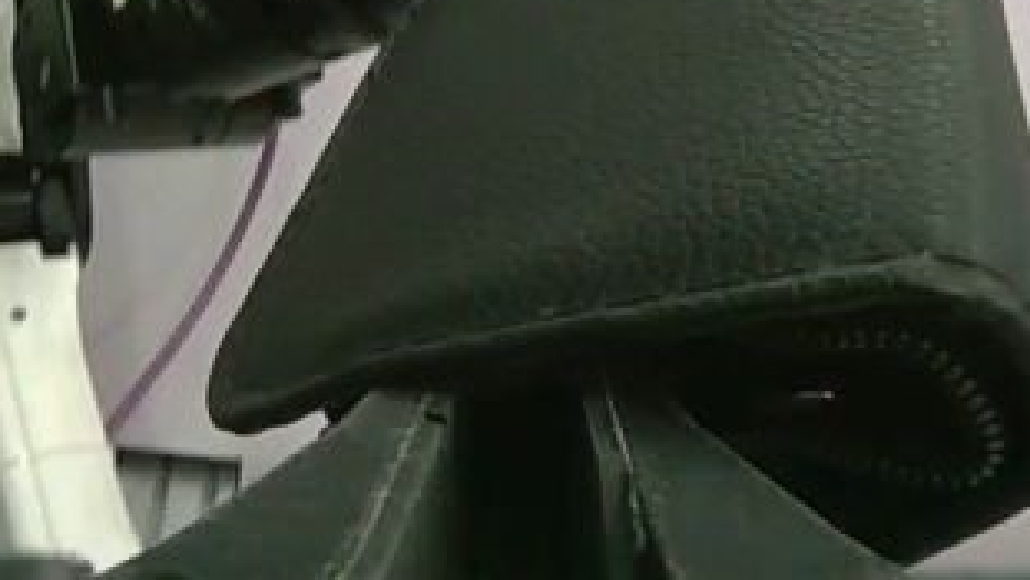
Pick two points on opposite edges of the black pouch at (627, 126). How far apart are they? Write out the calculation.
True size ≈ 8.0 cm
Endpoints: (305, 194), (1009, 47)
Size in the image = sqrt((1009 - 305)^2 + (194 - 47)^2) = 719 px
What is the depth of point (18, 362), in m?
0.55
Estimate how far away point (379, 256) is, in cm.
13.3
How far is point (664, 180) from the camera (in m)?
0.12
